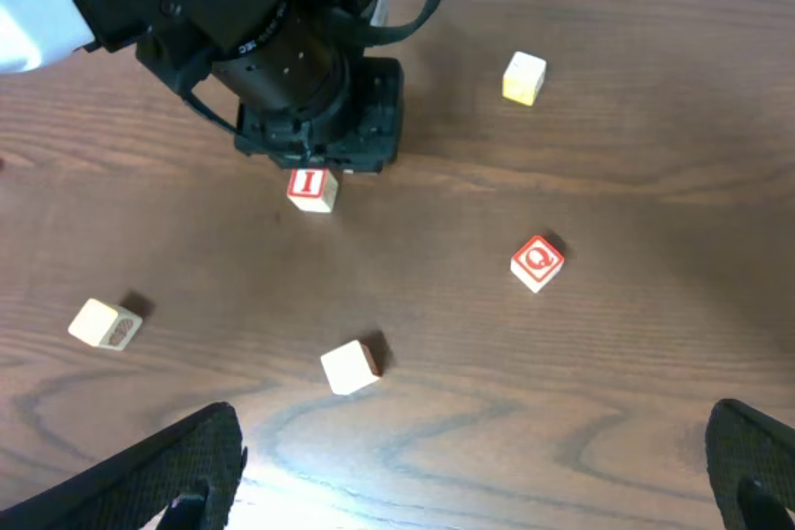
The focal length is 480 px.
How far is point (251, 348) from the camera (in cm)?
39.6
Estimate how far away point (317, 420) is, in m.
0.376
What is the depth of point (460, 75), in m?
0.462
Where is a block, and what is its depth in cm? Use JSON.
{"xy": [106, 324], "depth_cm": 37.6}
